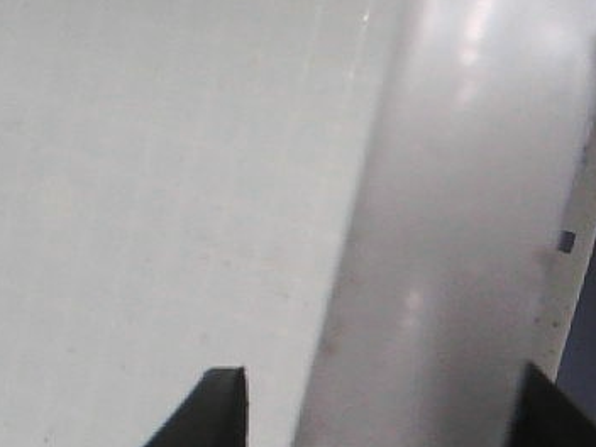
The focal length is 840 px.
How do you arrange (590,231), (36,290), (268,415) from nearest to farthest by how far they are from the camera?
(590,231) → (268,415) → (36,290)

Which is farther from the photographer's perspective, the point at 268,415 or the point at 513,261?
the point at 268,415

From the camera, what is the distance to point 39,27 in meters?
0.339

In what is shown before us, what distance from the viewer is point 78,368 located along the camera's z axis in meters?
0.333

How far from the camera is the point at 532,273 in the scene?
84 mm

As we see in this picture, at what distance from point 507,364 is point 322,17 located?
0.760 ft

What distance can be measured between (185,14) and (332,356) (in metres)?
0.254

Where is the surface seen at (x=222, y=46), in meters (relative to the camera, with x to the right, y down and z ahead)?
(-0.028, -0.066, 0.314)

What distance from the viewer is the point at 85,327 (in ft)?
1.089

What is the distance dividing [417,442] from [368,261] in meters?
0.020

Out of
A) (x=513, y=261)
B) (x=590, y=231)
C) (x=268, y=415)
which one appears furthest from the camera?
(x=268, y=415)

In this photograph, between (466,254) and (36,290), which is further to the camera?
(36,290)

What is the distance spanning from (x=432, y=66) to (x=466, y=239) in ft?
0.058

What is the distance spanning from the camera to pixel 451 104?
0.270 ft

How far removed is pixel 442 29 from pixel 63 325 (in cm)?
28.0

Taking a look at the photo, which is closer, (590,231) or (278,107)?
(590,231)

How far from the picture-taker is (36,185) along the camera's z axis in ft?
1.110

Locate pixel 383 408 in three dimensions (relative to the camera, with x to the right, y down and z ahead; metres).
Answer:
(0.009, 0.019, 0.087)

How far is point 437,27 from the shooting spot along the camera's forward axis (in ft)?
0.267

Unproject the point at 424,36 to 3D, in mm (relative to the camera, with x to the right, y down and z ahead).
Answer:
(12, -18, 81)

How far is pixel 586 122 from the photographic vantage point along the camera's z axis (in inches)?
3.12

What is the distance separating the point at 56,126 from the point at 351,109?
118 millimetres

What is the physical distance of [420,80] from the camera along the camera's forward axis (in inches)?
3.25
